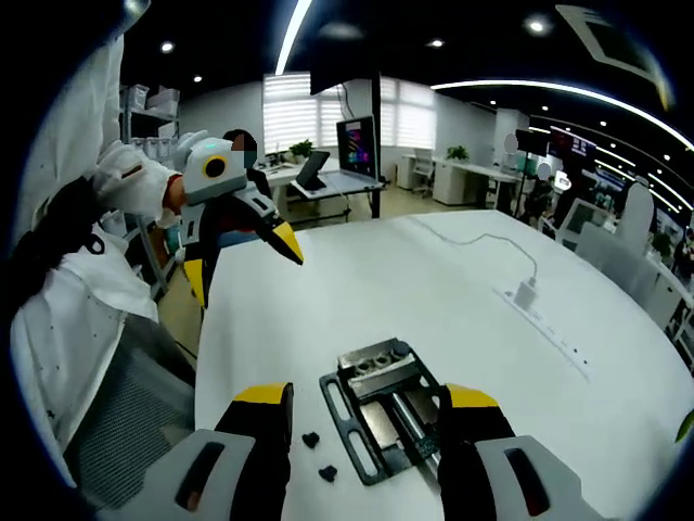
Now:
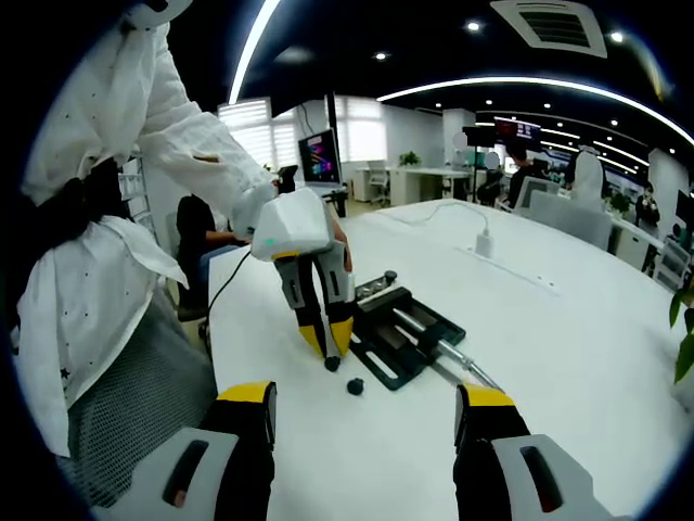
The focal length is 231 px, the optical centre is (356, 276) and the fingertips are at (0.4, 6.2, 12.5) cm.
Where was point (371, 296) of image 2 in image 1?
[368, 374]
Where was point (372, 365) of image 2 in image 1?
[352, 451]
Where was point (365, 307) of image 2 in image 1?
[358, 388]
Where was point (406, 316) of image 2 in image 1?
[404, 407]
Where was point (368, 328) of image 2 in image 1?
[357, 409]
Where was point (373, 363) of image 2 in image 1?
[354, 450]
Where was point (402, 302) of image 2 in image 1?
[406, 385]
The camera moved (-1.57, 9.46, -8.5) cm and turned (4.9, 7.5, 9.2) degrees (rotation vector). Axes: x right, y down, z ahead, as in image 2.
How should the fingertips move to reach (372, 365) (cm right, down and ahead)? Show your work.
Same point in image 1: (352, 451)
Lens distortion: too large to triangulate
Depth ≈ 25.7 cm
Right of the camera ≈ 1.9 cm
Down from the camera ≈ 10.5 cm
Offset = (right, down, depth) - fingertips = (1.9, 10.5, 25.7) - (0.4, 6.2, 12.5) = (1.5, 4.3, 13.2) cm
Would the fingertips close on that exact spot? no
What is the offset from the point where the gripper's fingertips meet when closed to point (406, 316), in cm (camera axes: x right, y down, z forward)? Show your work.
Same point in image 1: (404, 407)
Lens distortion: too large to triangulate
Depth ≈ 28.1 cm
Right of the camera ≈ 6.2 cm
Down from the camera ≈ 5.0 cm
Offset = (right, down, depth) - fingertips = (6.2, 5.0, 28.1) - (0.4, 6.2, 12.5) = (5.8, -1.2, 15.6) cm
Would the fingertips close on that exact spot? no
